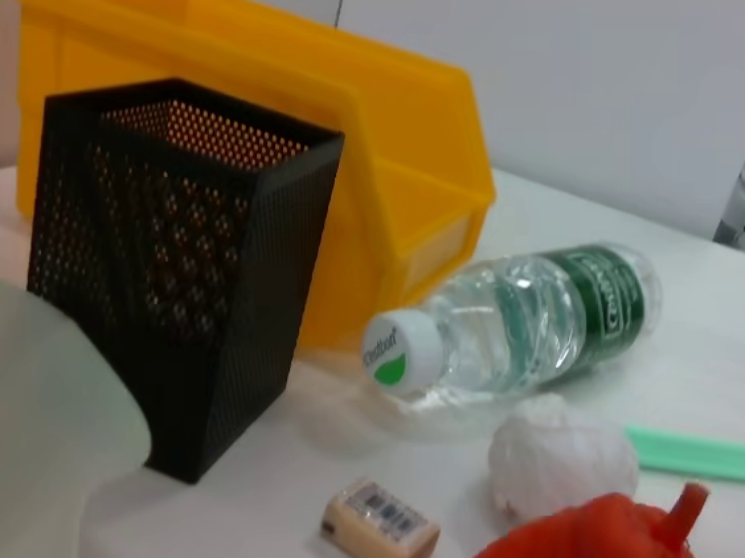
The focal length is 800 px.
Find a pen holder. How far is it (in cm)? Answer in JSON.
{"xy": [174, 280], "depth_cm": 24.1}
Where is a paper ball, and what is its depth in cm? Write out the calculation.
Location: (564, 463)
Edges: (489, 469), (625, 436)
Size in pixels = sqrt((625 - 489)**2 + (469 - 436)**2) = 140 px
Physical size ~ 4.8 cm
Distance = focal length * physical size / size in pixels = 800 * 4.8 / 140 = 27.4 cm
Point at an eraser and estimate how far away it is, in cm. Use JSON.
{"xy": [380, 521], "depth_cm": 25.4}
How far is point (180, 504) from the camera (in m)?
0.254
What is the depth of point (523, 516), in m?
0.274
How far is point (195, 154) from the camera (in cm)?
22.6
